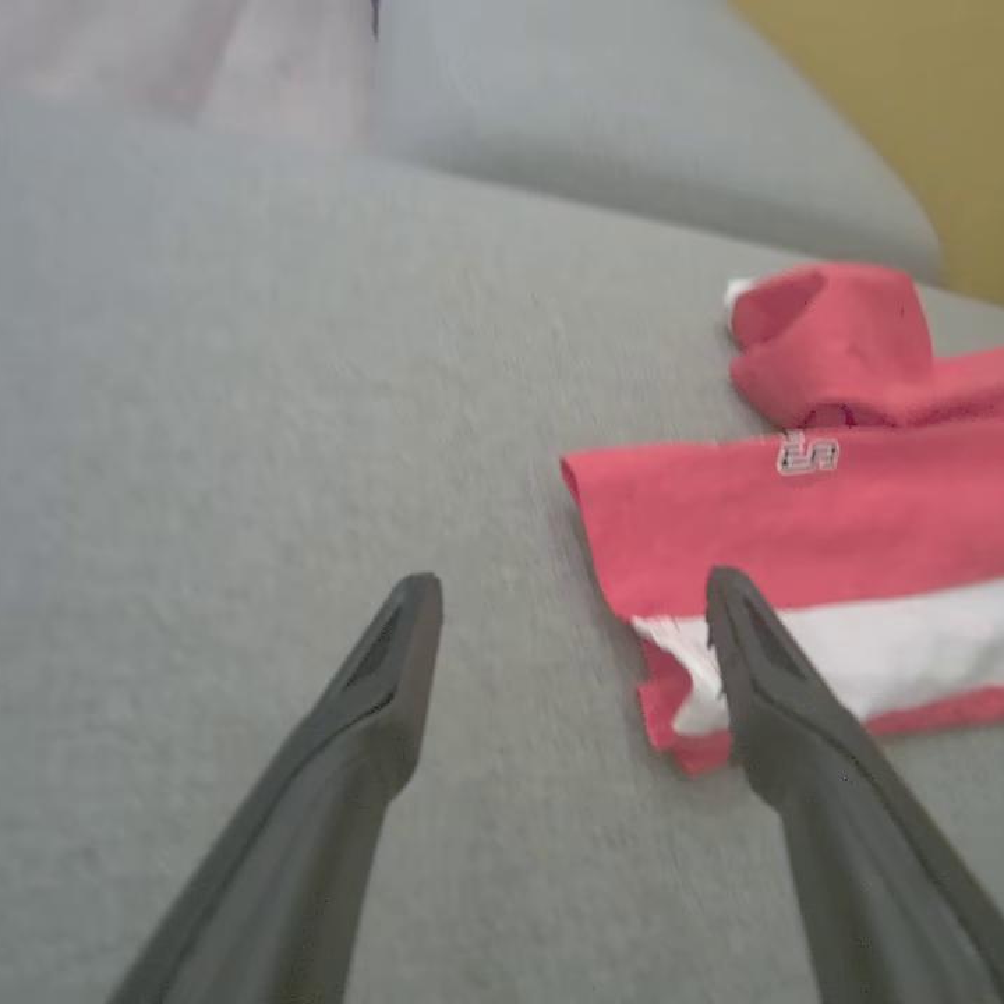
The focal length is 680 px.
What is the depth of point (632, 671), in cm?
19.6
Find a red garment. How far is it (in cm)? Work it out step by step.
Position in the image: (994, 541)
Opposite edges: (861, 267), (966, 721)
Span in the image = sqrt((966 - 861)**2 + (721 - 267)**2) = 466 px
Real span ~ 17.4 cm
Distance from the camera = focal length * real span / span in the image = 680 * 17.4 / 466 = 25.4 cm
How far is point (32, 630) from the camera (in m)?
0.154
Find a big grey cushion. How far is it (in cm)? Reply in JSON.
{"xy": [610, 102], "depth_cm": 59.0}
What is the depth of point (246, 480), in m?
0.195
